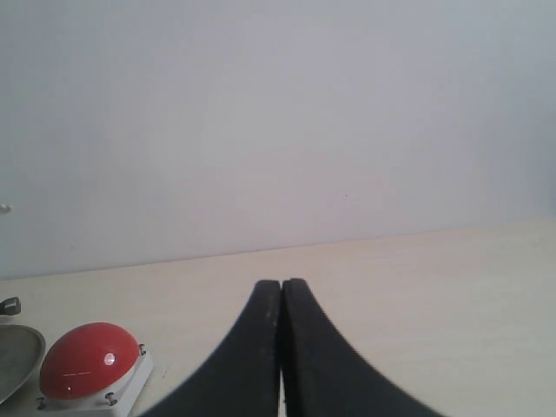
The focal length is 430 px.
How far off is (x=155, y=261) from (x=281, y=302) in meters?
0.691

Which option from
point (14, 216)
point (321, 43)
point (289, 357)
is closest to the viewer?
point (289, 357)

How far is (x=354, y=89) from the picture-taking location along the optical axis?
649mm

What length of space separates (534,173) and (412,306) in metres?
0.343

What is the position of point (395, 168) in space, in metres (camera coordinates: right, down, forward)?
(0.192, -0.037, 0.690)

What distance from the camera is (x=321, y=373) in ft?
0.238

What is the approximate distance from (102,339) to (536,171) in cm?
66.6

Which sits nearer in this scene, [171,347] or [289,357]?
[289,357]

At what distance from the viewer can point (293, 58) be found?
0.638 meters

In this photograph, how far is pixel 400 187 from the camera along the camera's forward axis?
70.0cm

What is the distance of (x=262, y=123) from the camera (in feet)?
2.206

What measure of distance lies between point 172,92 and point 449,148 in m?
0.440

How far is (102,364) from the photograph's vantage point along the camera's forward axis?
40.2 cm

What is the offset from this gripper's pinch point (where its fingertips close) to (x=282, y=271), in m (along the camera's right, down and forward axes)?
(0.008, 0.087, 0.525)

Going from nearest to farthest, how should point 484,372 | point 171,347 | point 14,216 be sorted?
point 484,372, point 171,347, point 14,216

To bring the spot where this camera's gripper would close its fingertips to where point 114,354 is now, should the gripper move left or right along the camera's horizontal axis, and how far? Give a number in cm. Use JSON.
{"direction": "left", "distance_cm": 15.6}

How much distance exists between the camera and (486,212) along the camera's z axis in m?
0.714

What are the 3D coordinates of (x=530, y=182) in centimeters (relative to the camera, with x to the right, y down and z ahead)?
(40.8, -1.5, 69.4)

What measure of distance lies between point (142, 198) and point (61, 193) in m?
0.133

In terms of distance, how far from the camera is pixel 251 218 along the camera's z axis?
724 millimetres

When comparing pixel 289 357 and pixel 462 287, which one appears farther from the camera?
pixel 462 287

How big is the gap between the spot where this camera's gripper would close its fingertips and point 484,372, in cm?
37.4

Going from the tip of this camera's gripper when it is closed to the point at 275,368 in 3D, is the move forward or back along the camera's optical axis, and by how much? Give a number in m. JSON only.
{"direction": "back", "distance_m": 0.040}

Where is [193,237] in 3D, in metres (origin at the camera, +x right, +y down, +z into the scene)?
(-0.143, 0.079, 0.736)

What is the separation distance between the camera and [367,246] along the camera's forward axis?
688 mm

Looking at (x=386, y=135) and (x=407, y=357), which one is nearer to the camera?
(x=407, y=357)

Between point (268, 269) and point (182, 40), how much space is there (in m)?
0.365
